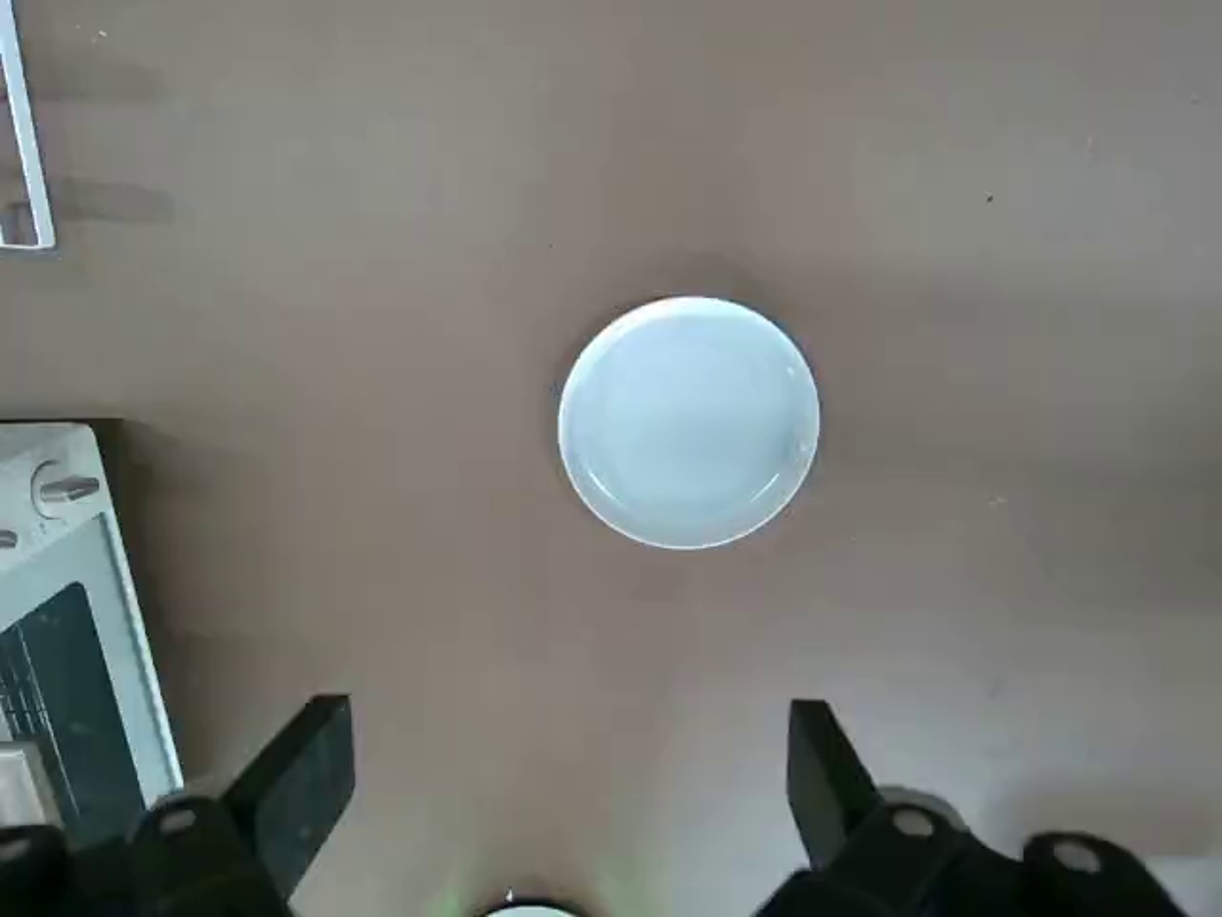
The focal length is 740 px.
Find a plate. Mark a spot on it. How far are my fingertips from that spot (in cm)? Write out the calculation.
Where the fingertips would meet: at (575, 709), depth ≈ 15.6 cm
Plate: at (690, 402), depth ≈ 53.7 cm
Forward = object depth − fingertip depth = 53.7 − 15.6 = 38.1 cm
Right of the fingertips ≈ 6.3 cm
Down from the fingertips ≈ -9.9 cm
Straight-line distance = √(forward² + right² + down²) = √(38.1² + 6.3² + (-9.9)²) = 39.9 cm
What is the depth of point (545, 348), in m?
0.53
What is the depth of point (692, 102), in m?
0.48
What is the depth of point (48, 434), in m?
0.48
